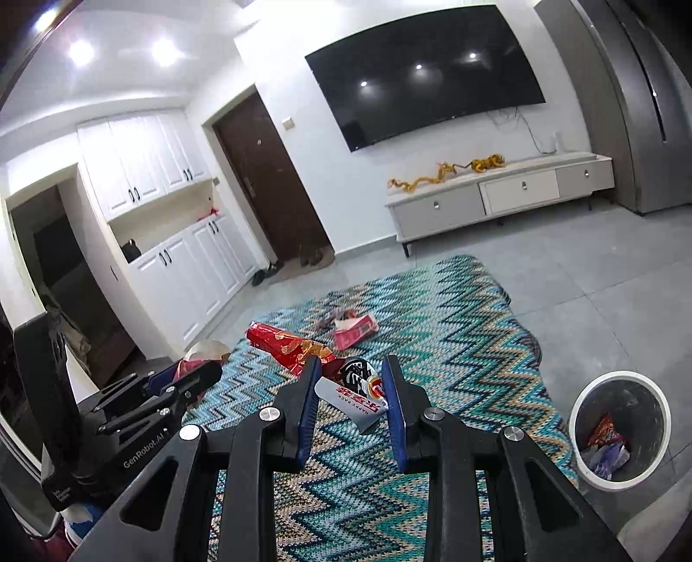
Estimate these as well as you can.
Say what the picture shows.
A black gripper holds a crumpled wrapper above a surface covered with a zigzag-patterned cloth in a living room.
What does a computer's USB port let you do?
Connect external devices
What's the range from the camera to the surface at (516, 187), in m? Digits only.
1.41
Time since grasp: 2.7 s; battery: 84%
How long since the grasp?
2.7 s
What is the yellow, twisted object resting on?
The long, low TV cabinet
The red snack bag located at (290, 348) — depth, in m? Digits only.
0.14
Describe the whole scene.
A tilted view of a bright room shows a large wall-mounted TV above a low grey and white cabinet, with a dark brown door and white cupboards to the left. In the foreground, a black gripper holds a red and white wrapper over a surface covered with a teal zigzag cloth, where more packaging lies. A bin with some wrappers inside stands on the grey tiled floor to the right.
